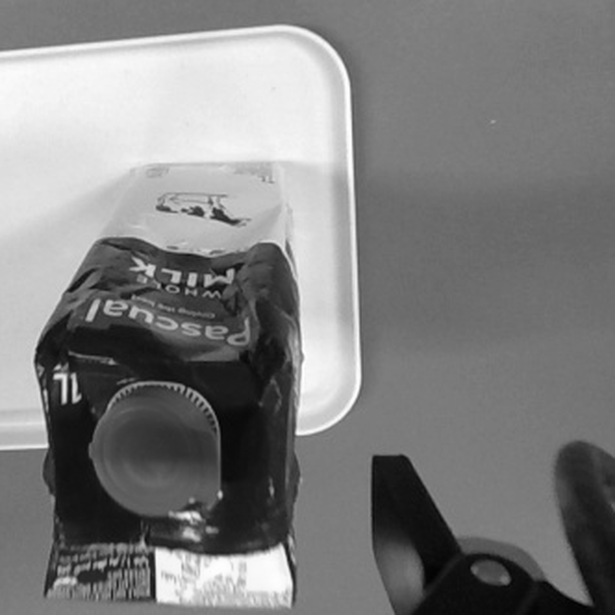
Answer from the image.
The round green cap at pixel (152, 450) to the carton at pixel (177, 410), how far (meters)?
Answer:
about 0.011 meters
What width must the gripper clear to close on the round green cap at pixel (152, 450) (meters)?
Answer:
about 0.032 meters
